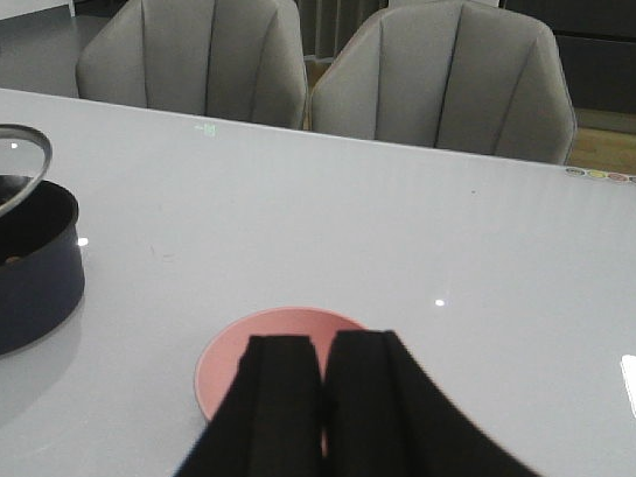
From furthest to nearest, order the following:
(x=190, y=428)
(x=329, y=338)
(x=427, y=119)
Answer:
(x=427, y=119), (x=329, y=338), (x=190, y=428)

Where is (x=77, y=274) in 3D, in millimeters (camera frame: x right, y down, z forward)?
(-211, 32, 506)

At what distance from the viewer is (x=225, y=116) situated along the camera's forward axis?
1229 mm

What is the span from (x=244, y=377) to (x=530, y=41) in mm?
1095

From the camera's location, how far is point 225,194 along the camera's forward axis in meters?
0.724

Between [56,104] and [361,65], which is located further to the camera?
[361,65]

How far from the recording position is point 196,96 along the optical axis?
1236 mm

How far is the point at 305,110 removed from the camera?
1.095 metres

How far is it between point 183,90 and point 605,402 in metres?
1.027

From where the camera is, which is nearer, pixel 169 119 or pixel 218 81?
pixel 169 119

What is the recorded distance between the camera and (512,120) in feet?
3.451

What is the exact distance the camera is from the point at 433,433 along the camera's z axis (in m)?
0.075

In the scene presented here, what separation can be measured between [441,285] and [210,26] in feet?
2.850

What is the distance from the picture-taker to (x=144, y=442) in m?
0.403

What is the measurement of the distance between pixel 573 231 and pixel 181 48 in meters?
0.877

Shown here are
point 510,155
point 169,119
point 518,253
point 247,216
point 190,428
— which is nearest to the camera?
point 190,428

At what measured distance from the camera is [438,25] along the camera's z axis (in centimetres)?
110.8

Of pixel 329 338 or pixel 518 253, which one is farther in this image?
pixel 518 253

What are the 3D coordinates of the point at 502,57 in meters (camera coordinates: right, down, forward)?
(0.340, -0.334, 1.060)

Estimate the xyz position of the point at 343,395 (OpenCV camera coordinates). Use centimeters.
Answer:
(0.4, 2.4, 8.9)

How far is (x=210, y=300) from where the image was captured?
1.768 feet

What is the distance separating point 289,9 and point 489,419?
94.6cm

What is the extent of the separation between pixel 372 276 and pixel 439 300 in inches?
2.77
